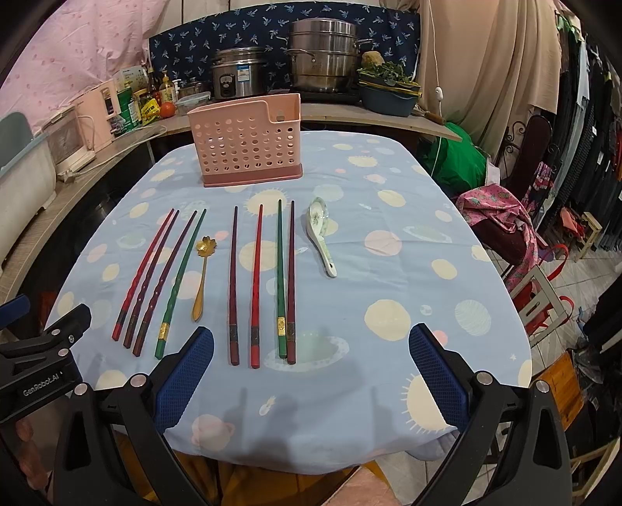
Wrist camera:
Input: How far back from the lens is the white ceramic soup spoon at (321,234)?
Output: Close to 30.7 cm.
Input: What's the camera depth reading for pixel (318,299)?
Output: Close to 24.2 cm.
Input: Tell me the distance from the viewpoint to pixel (324,61).
Output: Somewhere near 64.7 cm.
Input: Estimate how far from the lens pixel (339,97) is.
Output: That's 75.7 cm.
Input: Would you say pixel (123,232) or pixel (112,333) is farther from the camera?
Output: Pixel (123,232), I'd say.
Input: Need the farther of pixel (249,204) and pixel (168,250) from the camera.
Output: Pixel (249,204) is further away.
Input: Based on this photo, what's the distance between pixel (123,232) and the white ceramic soup spoon at (321,234)?
Output: Estimated: 33.7 cm.
